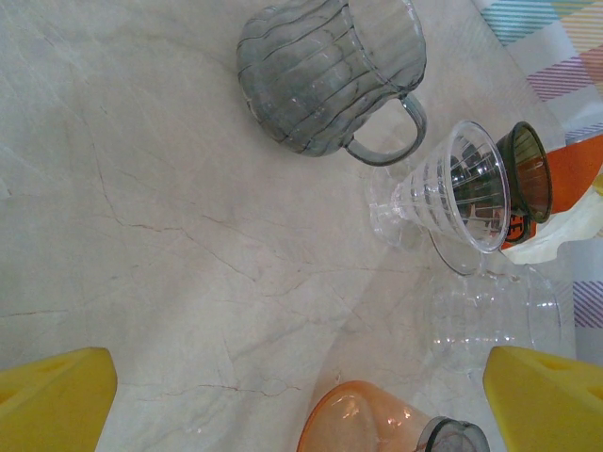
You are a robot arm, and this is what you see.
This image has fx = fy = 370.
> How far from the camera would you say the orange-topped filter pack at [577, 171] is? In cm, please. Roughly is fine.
39
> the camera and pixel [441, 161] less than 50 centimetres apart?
yes
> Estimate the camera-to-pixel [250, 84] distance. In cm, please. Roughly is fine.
23
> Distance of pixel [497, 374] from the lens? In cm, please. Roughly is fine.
9
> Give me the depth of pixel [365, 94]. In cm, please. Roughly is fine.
22
